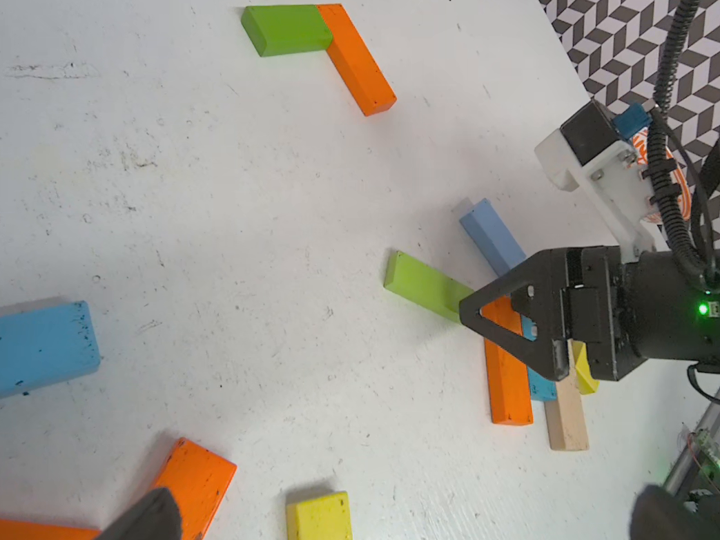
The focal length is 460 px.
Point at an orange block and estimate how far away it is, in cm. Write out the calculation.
Position in the image: (348, 50)
Endpoints: (320, 5), (383, 110)
Size in pixels = √((383 − 320)² + (110 − 5)²) = 122 px
Actual size ≈ 9.7 cm
Distance from the camera = focal length × actual size ÷ size in pixels = 460 × 9.7 ÷ 122 = 36.6 cm
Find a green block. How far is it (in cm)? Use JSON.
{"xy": [288, 27], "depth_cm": 34.2}
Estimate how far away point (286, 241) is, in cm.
28.9
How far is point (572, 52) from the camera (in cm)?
69.4
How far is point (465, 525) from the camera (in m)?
0.285
